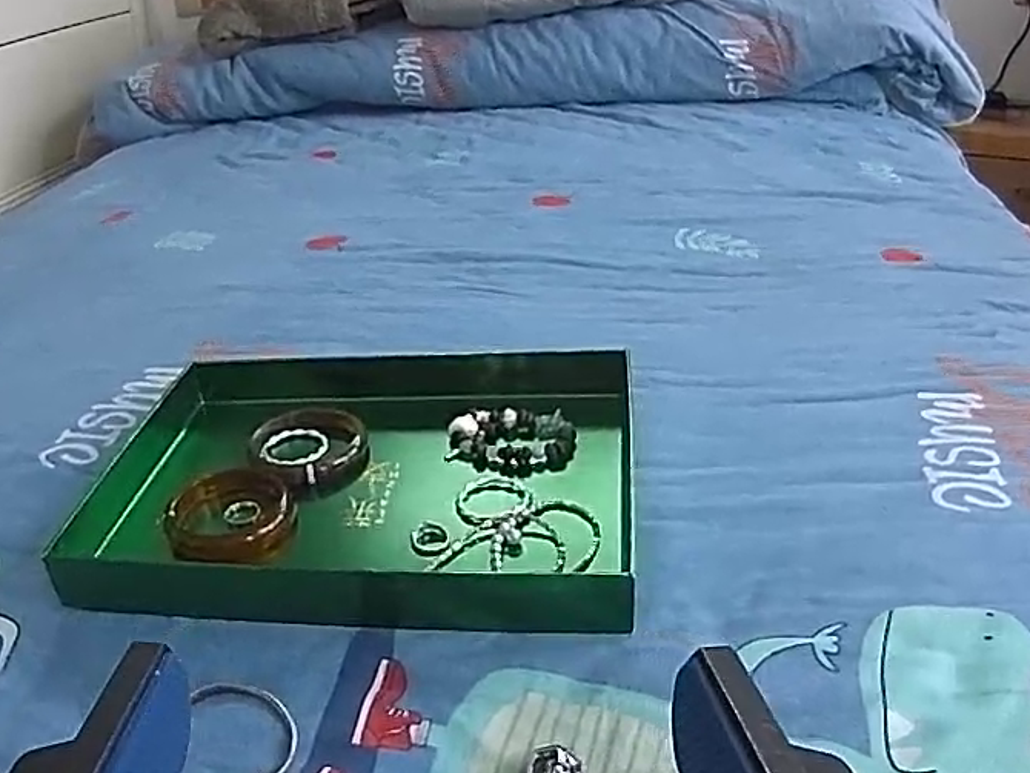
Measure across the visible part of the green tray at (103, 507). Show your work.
Physical size ≈ 31.2 cm
Opposite edges: (88, 492), (632, 492)
Apparent size = 632 − 88 = 544 px
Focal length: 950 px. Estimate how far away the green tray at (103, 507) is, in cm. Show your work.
Distance from the camera = focal length × physical size / apparent size = 950 × 31.2 / 544 = 54.5 cm
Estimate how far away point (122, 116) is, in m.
1.666
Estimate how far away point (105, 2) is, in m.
2.052
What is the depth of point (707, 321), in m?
0.710
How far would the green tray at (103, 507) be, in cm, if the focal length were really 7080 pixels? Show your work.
Distance from the camera = focal length × physical size / apparent size = 7080 × 31.2 / 544 = 406.1 cm
